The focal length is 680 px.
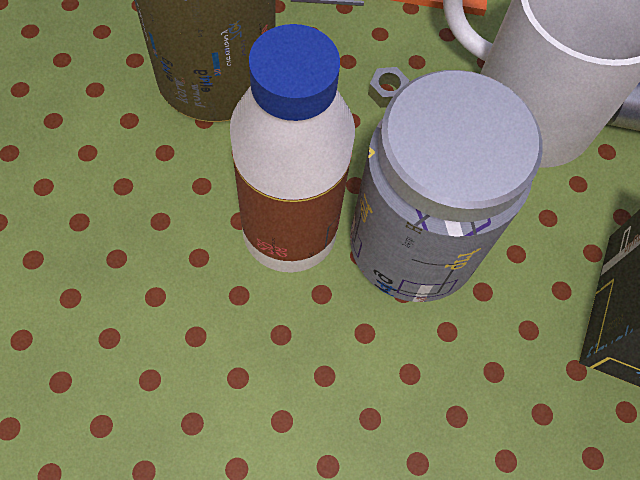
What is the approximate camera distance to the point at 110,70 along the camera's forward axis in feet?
1.237

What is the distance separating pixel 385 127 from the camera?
24.9cm

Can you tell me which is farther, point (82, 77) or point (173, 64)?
point (82, 77)

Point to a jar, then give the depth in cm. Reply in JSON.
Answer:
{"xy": [442, 182], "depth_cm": 24.0}

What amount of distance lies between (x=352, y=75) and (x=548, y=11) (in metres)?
0.109

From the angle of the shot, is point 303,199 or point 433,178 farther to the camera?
point 303,199

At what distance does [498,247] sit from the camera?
34.6 centimetres

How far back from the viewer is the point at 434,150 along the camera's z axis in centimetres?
24.5

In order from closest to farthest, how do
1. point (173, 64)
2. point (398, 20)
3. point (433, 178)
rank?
point (433, 178), point (173, 64), point (398, 20)

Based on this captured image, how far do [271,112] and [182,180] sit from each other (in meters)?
0.137

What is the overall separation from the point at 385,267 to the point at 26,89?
0.222m

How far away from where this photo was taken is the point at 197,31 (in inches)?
11.70

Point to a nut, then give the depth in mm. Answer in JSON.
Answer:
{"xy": [386, 78], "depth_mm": 378}

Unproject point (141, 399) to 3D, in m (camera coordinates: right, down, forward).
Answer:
(-0.081, 0.072, 0.306)

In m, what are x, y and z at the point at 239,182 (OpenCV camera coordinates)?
(-0.033, -0.023, 0.276)

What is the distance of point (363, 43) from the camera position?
0.394m

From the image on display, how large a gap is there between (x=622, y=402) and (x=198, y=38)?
257 mm

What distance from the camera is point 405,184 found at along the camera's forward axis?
0.243 metres

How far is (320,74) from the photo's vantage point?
221 millimetres
